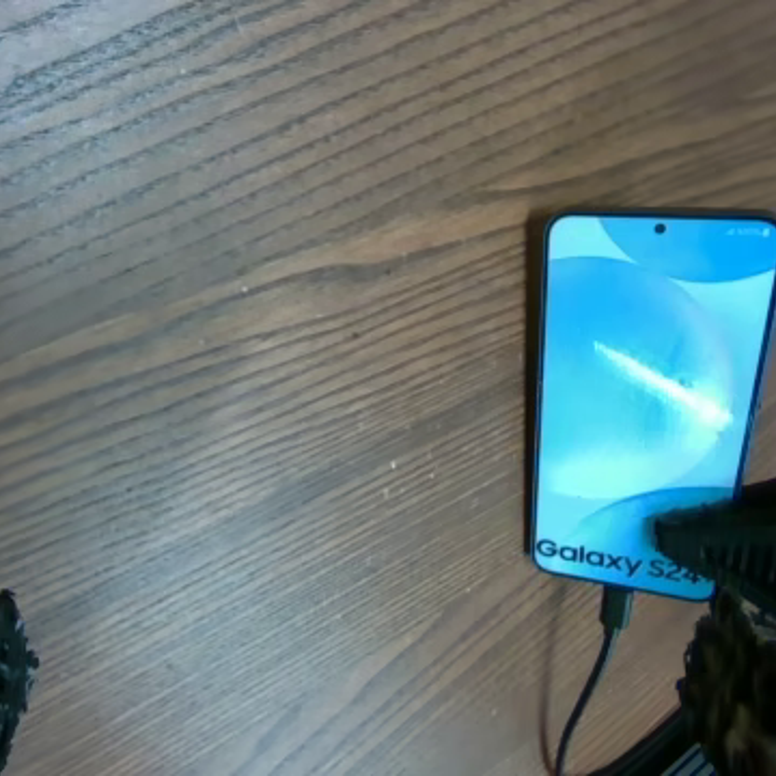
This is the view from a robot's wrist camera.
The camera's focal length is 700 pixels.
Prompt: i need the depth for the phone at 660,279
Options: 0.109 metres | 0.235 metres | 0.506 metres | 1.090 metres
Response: 0.235 metres

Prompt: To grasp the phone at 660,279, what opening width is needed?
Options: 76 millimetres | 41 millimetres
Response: 76 millimetres

